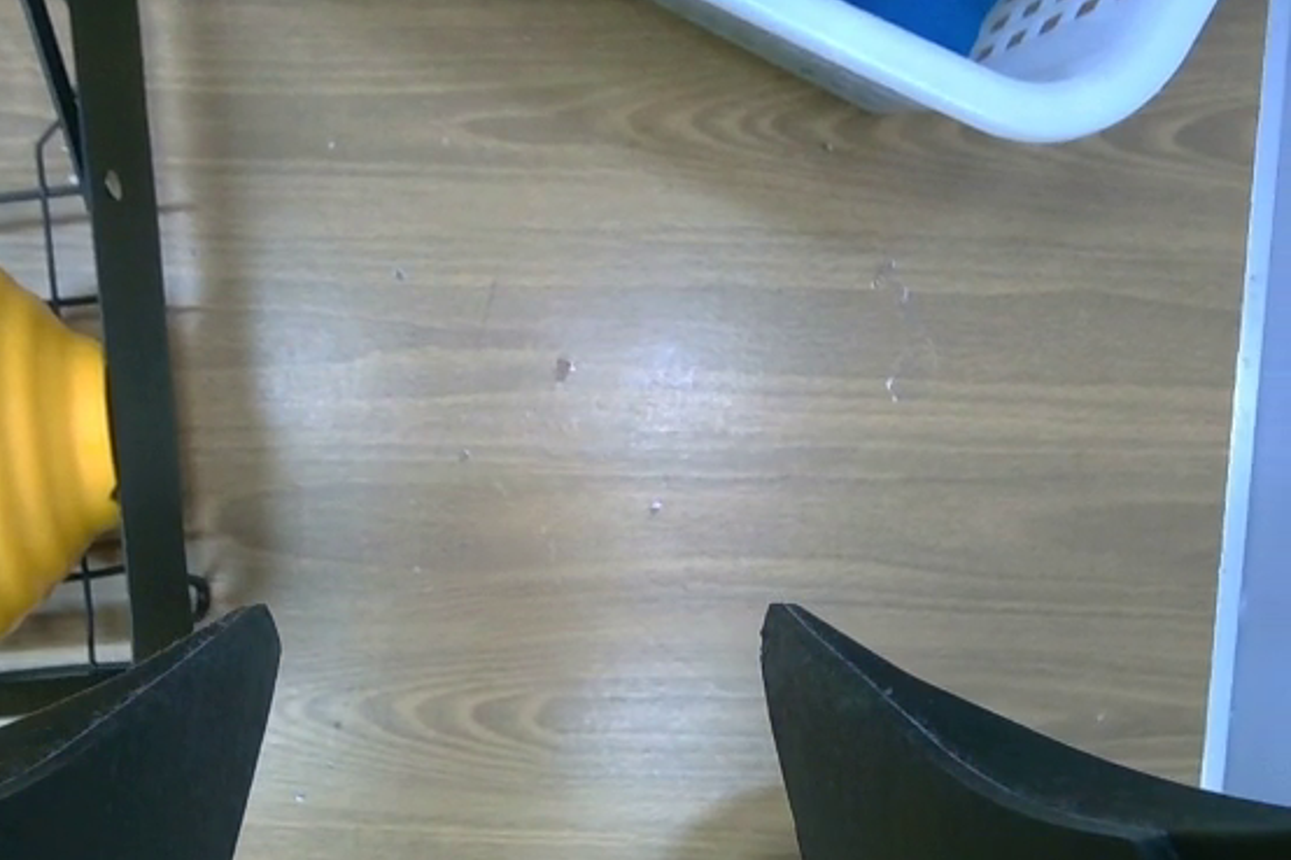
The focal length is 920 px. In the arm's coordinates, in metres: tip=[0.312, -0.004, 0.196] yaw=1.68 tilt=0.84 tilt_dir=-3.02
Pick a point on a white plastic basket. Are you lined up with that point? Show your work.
White plastic basket: pixel (1070, 57)
Spot straight below the gripper: (538, 547)
Gap right in the picture ~ 0.141 m
Gap up in the picture ~ 0.131 m
Picture right, in the arm's axes = (cos(yaw), sin(yaw)) = (cos(1.68), sin(1.68)) = (-0.109, 0.994)
Picture up, in the arm's axes = (-sin(yaw), cos(yaw)) = (-0.994, -0.109)
Move = gap right * picture right + gap up * picture up = 0.141 * (-0.109, 0.994) + 0.131 * (-0.994, -0.109) = (-0.146, 0.126) m
New position = tip + move = (0.312, -0.004) + (-0.146, 0.126) = (0.166, 0.122) m
Length of the move = sqrt((-0.146)**2 + 0.126**2) = 0.193 m
Lined up (within 0.02 m)? 0.193 >= 0.02, so no
